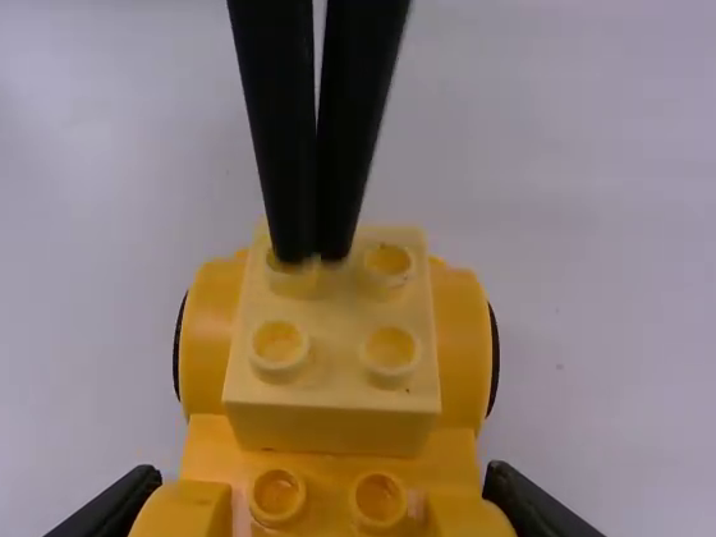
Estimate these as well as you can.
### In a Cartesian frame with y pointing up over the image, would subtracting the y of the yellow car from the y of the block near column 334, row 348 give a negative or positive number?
positive

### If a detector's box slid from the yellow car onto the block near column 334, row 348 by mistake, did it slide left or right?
right

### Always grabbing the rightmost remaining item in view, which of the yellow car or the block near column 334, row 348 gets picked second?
the yellow car

